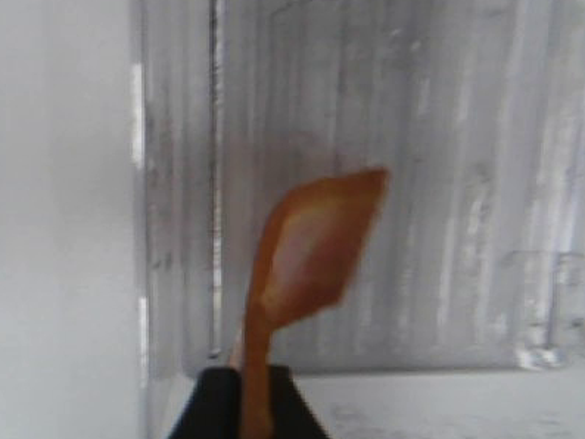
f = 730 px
Query: Can you tell if point <180, 0> is closer to the camera than point <176, 417>?
Result: Yes
Query: I want to know how far point <447, 217> is from the camera.
Result: About 20.8cm
Query: What's the range from the camera to point <34, 348>?
Result: About 20.2cm
Query: Tell me the distance from the viewpoint to point <233, 120>.
Result: About 19.4cm
